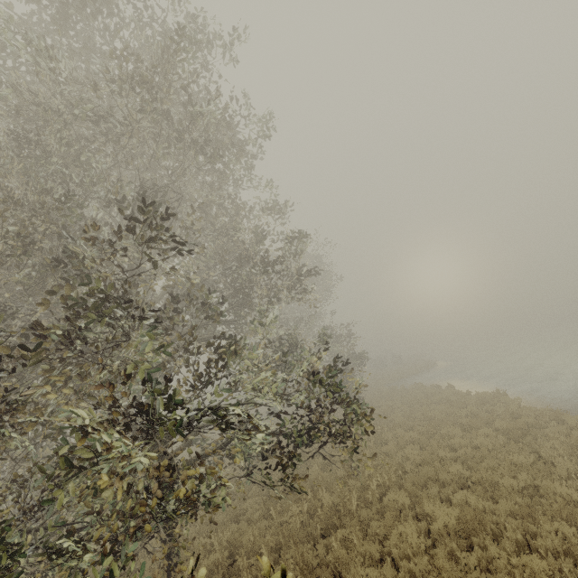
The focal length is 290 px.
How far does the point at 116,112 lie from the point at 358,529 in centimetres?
1264

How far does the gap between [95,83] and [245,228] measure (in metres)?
6.39

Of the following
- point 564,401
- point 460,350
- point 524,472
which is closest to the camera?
point 524,472

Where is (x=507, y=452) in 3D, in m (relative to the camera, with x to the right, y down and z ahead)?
(7.33, 5.48, 9.72)

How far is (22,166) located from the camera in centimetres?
591

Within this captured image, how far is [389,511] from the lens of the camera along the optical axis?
27.5 feet

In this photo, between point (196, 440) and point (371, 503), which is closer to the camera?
point (371, 503)

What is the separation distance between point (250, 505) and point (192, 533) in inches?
82.5

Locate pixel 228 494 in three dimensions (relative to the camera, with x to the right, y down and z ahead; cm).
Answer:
(-163, 550, 774)

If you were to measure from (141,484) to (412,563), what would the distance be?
619cm

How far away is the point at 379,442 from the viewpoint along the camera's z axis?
551 inches

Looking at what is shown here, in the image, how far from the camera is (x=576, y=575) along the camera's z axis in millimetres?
5387

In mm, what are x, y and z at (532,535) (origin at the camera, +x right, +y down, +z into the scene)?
(5399, 5459, 6410)

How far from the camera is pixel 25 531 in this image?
4676 mm

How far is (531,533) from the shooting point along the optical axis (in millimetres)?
6426

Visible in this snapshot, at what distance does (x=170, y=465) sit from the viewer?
4812 mm

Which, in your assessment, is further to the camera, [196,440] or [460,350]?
[460,350]

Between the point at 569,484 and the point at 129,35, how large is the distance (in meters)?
16.3

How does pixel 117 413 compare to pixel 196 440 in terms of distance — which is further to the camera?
pixel 196 440

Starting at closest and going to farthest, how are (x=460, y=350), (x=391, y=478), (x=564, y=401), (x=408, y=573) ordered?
(x=408, y=573) < (x=391, y=478) < (x=564, y=401) < (x=460, y=350)

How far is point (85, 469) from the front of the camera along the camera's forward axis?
4.23m

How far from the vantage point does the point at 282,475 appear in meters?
12.2

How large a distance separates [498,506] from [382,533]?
298 centimetres
